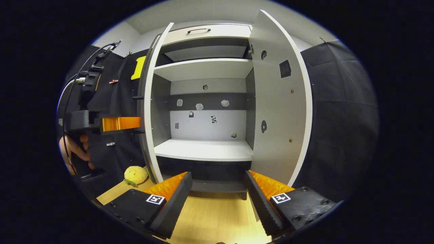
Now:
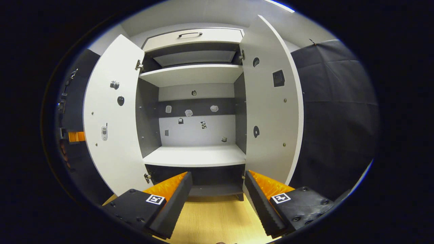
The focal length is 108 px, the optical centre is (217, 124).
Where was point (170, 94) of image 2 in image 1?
[182, 87]
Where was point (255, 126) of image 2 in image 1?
[263, 121]
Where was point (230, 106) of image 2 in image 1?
[241, 101]
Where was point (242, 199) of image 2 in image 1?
[245, 198]
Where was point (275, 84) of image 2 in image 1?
[282, 75]
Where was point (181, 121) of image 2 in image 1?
[192, 115]
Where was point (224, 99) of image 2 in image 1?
[235, 94]
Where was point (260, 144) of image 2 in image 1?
[267, 139]
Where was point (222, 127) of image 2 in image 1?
[233, 123]
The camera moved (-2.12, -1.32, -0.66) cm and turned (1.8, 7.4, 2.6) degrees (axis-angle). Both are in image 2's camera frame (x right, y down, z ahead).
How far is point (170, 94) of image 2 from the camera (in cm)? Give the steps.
In image 1: (182, 87)
Lens distortion: too large to triangulate
Estimated depth ≈ 56.8 cm
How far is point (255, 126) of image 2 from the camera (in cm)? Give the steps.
In image 1: (263, 121)
Lens distortion: small
Without the rotation = (263, 121) rotated by (-1.8, -7.4, -2.6) degrees = (247, 123)
Parallax in x = 247 - 255 = -8 px, too small to triangulate
Estimated depth ≈ 30.8 cm
